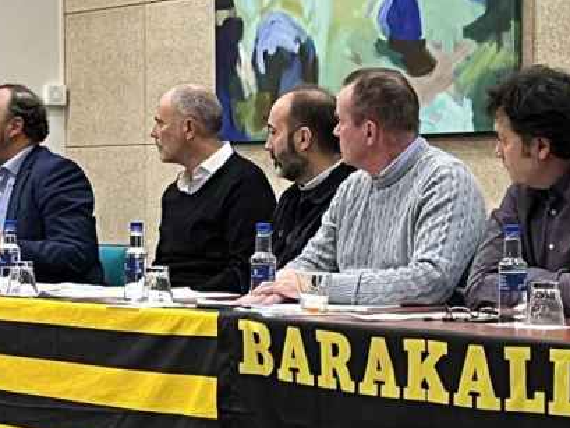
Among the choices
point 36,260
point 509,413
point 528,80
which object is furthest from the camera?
point 36,260

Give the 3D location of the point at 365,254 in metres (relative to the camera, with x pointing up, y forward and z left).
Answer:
(-0.10, 4.30, -0.20)

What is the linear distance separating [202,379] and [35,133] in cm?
218

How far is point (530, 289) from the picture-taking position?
3.26m

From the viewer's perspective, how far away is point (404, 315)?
11.6ft

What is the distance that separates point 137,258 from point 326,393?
1059 millimetres

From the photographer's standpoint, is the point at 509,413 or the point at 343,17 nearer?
the point at 509,413

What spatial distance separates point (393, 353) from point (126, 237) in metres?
4.45

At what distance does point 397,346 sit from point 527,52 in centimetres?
275

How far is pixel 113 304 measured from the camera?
13.0 ft

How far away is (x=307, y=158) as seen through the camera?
4.86 metres

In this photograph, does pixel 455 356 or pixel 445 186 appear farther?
pixel 445 186

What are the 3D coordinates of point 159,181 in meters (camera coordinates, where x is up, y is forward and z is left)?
(0.14, 7.39, 0.53)

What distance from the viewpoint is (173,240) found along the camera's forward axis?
5.38 meters

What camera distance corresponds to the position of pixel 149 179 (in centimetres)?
744

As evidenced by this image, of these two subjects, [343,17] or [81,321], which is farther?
[343,17]

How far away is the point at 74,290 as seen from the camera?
449 cm

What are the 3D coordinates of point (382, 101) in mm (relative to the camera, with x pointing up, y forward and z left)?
(268, 4143, -232)

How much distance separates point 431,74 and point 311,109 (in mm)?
1301

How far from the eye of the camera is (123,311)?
3.83 metres

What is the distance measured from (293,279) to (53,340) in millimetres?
597

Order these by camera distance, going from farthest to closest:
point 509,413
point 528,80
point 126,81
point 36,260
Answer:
1. point 126,81
2. point 36,260
3. point 528,80
4. point 509,413

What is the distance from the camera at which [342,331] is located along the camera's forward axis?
3322 mm
